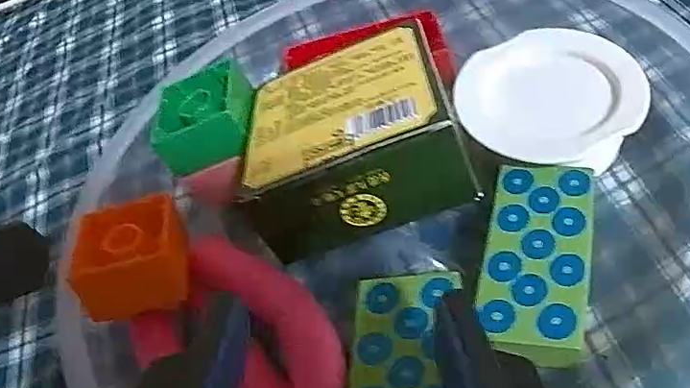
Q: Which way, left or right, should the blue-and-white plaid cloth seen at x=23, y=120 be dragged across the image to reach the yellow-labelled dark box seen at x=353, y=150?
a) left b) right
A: b
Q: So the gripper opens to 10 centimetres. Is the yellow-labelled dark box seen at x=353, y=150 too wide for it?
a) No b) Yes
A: a
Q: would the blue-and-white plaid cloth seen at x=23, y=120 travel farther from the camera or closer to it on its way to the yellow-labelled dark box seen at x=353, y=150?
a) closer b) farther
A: a
